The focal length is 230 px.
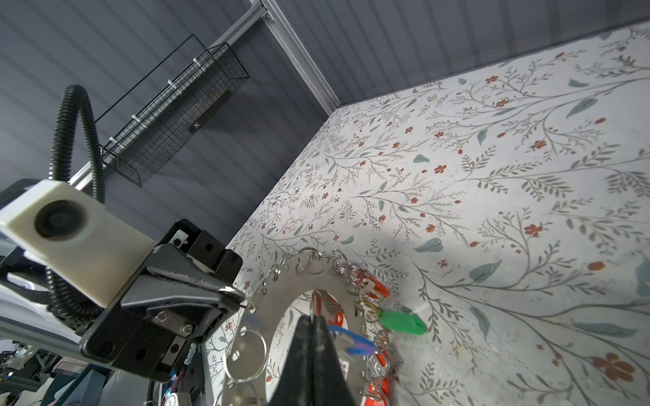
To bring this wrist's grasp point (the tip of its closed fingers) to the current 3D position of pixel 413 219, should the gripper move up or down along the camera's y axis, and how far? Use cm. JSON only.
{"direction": "up", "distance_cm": 2.2}

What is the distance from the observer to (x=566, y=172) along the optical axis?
9.26 inches

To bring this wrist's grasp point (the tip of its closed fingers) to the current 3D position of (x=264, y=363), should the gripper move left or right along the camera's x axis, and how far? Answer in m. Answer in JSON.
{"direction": "left", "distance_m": 0.028}

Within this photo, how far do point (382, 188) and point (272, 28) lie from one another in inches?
25.61

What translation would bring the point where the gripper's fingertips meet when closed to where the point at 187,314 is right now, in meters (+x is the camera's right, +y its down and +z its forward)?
(-0.088, 0.027, 0.068)

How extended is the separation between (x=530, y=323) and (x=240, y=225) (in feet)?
2.41

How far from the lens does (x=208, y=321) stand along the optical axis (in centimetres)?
16.0

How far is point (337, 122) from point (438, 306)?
0.60 metres

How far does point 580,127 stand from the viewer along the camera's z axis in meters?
0.25

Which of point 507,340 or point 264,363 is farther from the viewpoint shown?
point 507,340

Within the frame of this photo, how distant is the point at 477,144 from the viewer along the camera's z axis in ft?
1.07

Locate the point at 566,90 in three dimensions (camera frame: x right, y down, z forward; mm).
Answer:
(323, -128, 290)

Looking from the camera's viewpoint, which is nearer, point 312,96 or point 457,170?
point 457,170

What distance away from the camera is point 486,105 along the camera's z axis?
0.36 metres

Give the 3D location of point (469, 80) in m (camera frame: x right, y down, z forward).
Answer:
(0.295, -0.208, 0.430)

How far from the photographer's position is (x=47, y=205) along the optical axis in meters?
0.12

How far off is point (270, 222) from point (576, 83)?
1.906ft

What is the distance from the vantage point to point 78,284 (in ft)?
0.48

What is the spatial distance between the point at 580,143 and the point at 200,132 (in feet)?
2.54

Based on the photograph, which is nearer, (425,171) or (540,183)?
(540,183)

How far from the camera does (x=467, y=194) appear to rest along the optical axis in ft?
0.95

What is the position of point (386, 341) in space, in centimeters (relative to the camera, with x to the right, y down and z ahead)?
(7.8, 14.3, 24.3)

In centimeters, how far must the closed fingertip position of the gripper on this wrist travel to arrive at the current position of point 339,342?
6.2

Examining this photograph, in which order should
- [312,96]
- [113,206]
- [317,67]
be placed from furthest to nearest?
[312,96], [317,67], [113,206]

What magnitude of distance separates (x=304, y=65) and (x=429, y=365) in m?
0.84

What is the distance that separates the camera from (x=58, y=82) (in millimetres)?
526

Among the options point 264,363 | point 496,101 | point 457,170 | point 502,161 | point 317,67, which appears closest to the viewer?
point 264,363
